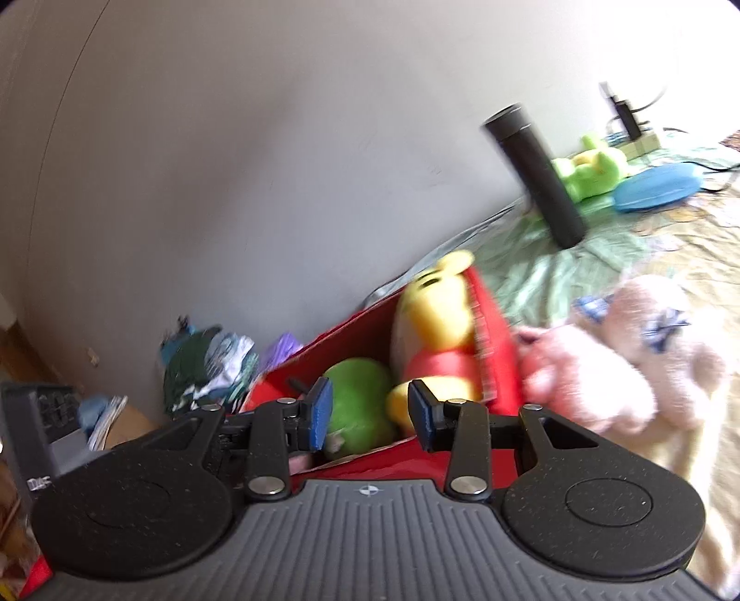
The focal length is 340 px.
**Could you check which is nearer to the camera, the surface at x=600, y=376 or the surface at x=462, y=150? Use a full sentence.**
Of the surface at x=600, y=376 and the surface at x=462, y=150, the lower depth value goes to the surface at x=600, y=376.

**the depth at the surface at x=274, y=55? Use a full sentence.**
Seen from the camera, the surface at x=274, y=55 lies at a depth of 58.2 cm.

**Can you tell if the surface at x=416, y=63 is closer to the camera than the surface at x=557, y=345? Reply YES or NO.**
NO

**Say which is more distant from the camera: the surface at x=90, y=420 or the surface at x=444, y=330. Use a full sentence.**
Depth comparison of the surface at x=90, y=420 and the surface at x=444, y=330: the farther is the surface at x=90, y=420.

